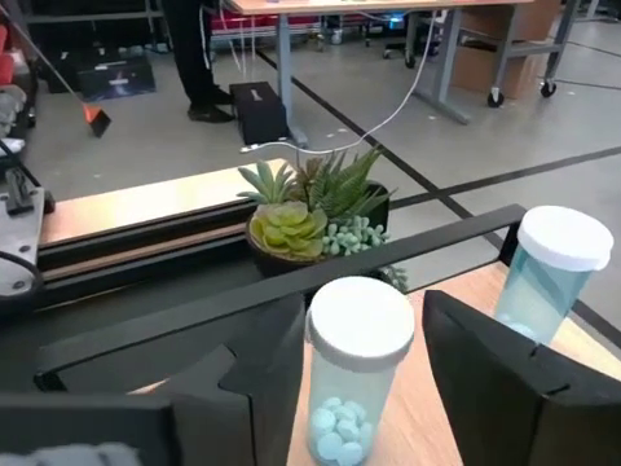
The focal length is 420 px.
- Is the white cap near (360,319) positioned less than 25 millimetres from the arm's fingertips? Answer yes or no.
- Yes
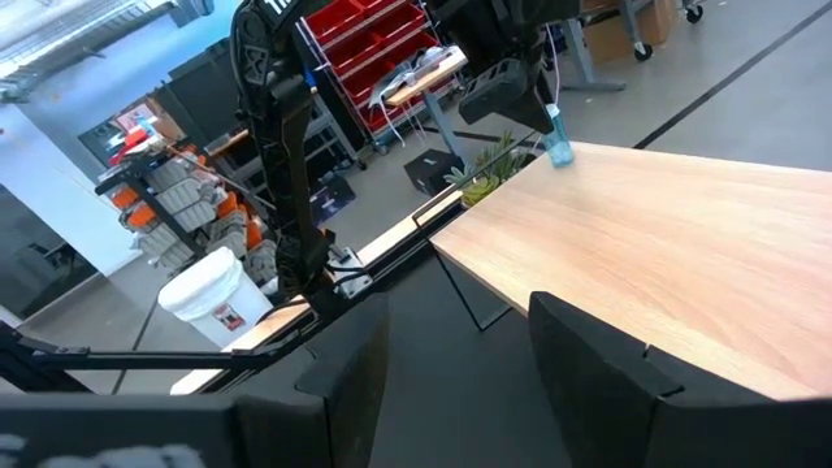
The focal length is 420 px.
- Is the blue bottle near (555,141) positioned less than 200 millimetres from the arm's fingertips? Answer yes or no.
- No
